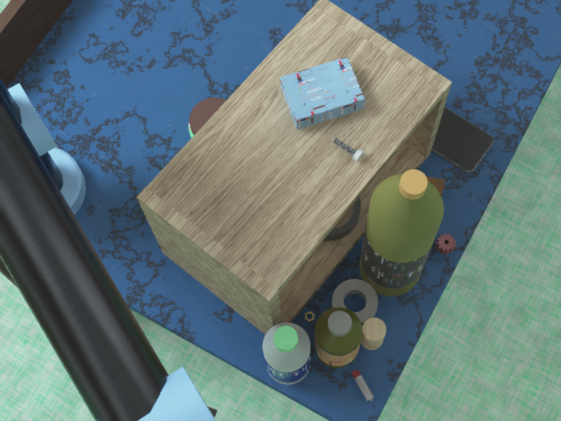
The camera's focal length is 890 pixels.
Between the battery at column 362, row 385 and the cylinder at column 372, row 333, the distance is 0.077 meters.
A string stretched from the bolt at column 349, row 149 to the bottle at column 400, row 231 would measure 0.128 meters.
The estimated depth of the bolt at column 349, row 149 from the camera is 1.096 meters.
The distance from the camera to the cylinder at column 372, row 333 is 1.187 meters.
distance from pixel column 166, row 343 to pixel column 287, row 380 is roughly 0.871 meters
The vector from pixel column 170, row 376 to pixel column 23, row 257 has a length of 0.160 meters.
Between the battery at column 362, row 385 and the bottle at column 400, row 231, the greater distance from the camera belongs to the battery.
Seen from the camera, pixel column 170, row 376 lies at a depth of 0.765 meters.
